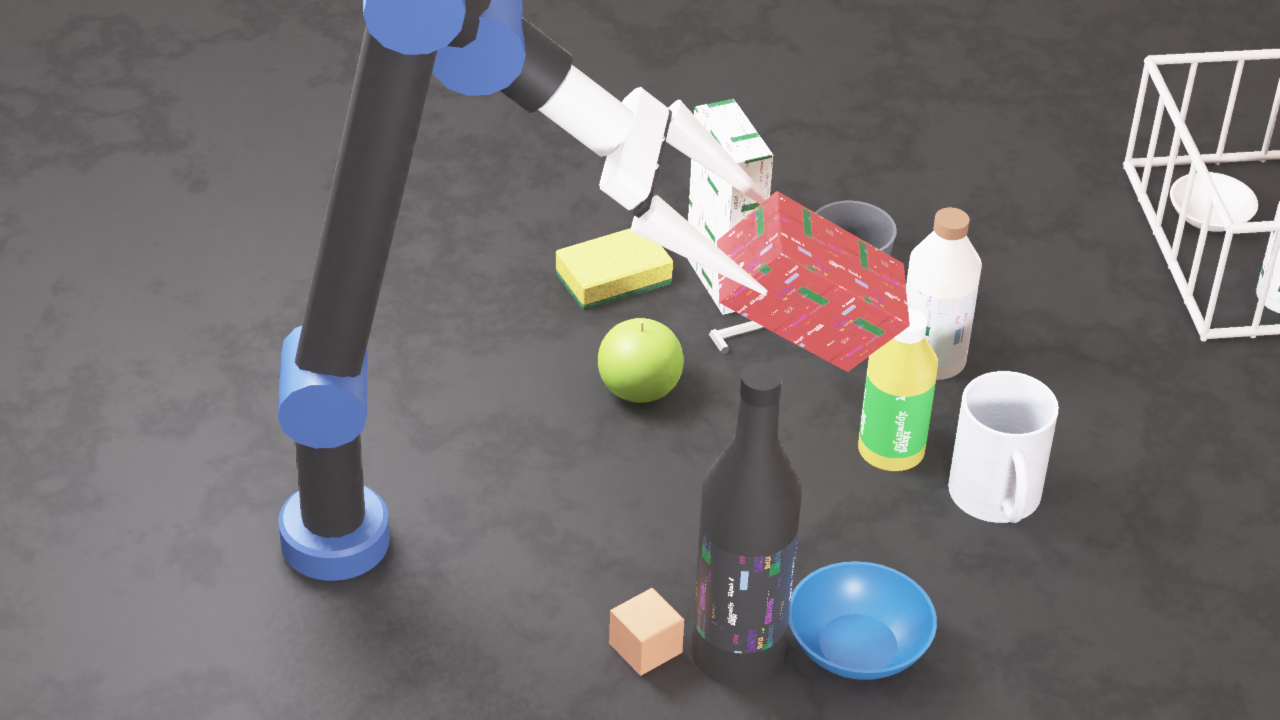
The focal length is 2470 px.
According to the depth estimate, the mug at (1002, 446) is 2.06 m from the camera.
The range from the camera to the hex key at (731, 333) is 2.28 m.
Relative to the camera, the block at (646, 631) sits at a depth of 1.96 m.
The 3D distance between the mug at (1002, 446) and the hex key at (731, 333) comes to 0.33 m.
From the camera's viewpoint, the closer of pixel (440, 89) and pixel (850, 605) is pixel (850, 605).
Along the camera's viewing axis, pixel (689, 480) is 2.15 m out.
